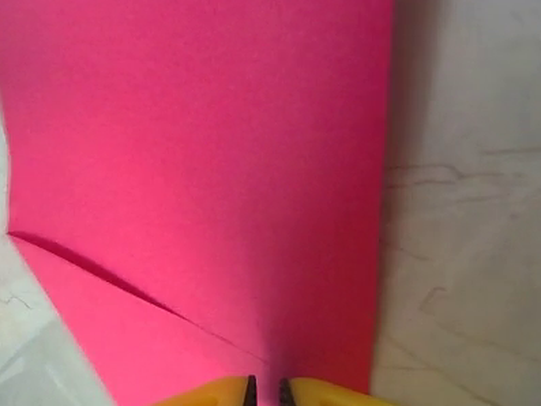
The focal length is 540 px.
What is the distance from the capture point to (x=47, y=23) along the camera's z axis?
100 mm

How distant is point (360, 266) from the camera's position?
0.235 feet

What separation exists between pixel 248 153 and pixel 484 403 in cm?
4.5

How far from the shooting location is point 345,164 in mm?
67

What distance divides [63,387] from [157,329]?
83mm

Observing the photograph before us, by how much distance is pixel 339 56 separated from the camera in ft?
0.20

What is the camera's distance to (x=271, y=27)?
0.217ft

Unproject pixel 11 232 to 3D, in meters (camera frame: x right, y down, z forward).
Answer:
(-0.075, 0.008, 0.153)

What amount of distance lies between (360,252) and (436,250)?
0.034ft

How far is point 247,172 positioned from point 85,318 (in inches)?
3.30

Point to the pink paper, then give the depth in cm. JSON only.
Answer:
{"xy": [188, 117], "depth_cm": 8.2}

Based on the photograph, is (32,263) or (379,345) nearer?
(379,345)

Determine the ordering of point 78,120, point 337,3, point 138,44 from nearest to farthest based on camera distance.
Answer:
point 337,3
point 138,44
point 78,120

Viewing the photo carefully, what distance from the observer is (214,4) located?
7.1 centimetres

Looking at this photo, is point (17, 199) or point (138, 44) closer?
point (138, 44)

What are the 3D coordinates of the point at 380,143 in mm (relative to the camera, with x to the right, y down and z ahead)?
(13, -7, 63)

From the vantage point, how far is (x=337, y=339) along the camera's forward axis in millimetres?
79

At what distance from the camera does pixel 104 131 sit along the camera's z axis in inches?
3.92
